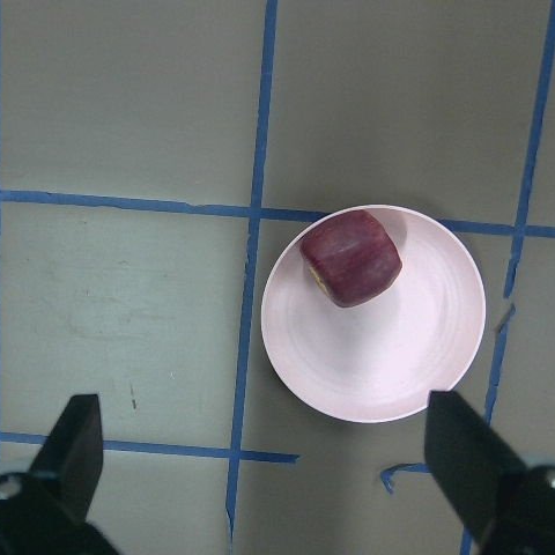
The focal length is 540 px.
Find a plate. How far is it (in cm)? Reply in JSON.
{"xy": [364, 363], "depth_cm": 50.5}
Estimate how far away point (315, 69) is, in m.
0.47
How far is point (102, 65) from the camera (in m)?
0.47
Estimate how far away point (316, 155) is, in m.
0.48
